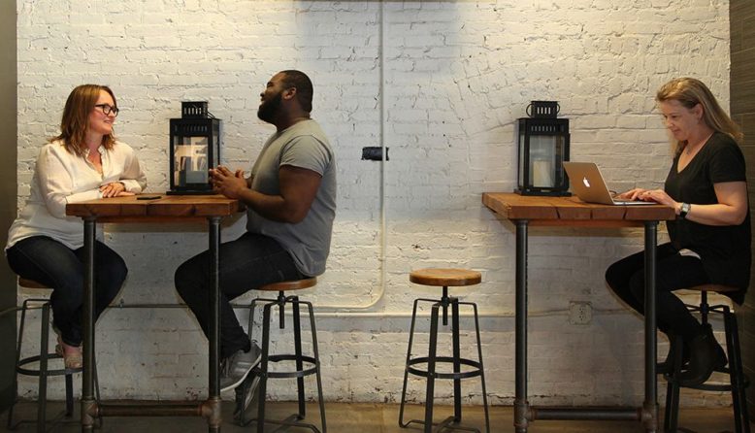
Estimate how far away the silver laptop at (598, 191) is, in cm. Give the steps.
Edge pixels: (562, 163), (656, 203)
Actual size: about 43.0 cm
Size in the image = sqrt((656 - 562)^2 + (203 - 163)^2) = 102 px
Focal length: about 840 px
Depth = focal length * actual size / size in the image = 840 * 43.0 / 102 = 354.1 cm
